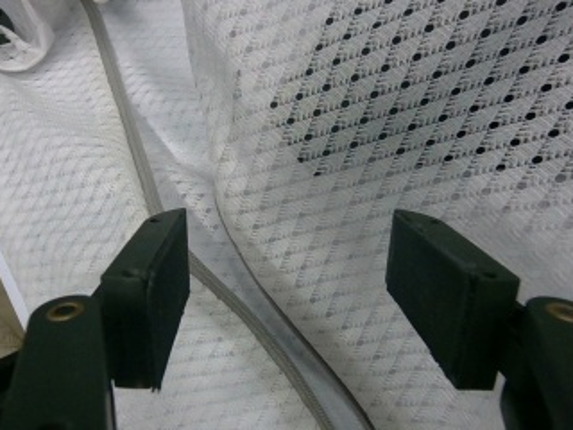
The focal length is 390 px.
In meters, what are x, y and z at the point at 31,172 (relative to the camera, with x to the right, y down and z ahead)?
(-0.123, -0.020, 0.177)

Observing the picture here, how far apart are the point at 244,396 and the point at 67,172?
0.418 ft

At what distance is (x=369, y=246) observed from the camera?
6.42 inches

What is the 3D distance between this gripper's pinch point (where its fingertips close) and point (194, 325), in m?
0.07

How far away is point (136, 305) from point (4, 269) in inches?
5.41

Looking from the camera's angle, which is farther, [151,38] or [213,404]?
[151,38]

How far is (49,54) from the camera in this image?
0.651 feet

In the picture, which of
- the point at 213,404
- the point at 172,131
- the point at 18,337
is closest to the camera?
the point at 213,404

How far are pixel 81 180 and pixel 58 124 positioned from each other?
3.6cm

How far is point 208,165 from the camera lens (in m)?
0.17

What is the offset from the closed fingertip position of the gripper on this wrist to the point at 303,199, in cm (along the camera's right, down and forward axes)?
(0.7, -1.3, 5.5)

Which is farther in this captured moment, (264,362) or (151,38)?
(151,38)

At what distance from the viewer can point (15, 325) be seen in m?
0.22

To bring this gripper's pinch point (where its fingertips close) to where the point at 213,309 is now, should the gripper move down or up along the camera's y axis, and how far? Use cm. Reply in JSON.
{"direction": "down", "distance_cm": 3.2}

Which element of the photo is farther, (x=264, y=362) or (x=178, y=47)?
(x=178, y=47)

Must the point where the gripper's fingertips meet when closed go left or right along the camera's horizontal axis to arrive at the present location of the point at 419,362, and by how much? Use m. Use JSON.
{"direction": "right", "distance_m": 0.049}

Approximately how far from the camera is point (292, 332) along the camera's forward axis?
0.16m

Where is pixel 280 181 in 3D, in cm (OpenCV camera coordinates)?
(-0.3, -1.4, 16.8)

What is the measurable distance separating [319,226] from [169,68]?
10.7 centimetres

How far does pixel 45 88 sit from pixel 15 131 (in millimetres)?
27

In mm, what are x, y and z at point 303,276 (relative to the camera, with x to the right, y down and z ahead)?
(7, 26, 162)

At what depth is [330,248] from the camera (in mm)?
164

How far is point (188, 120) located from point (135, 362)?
13.2 centimetres

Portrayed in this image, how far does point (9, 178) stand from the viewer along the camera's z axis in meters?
0.18

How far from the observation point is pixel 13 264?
0.16m

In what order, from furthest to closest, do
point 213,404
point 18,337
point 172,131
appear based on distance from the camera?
point 18,337, point 172,131, point 213,404

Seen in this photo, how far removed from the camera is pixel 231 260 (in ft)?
0.55
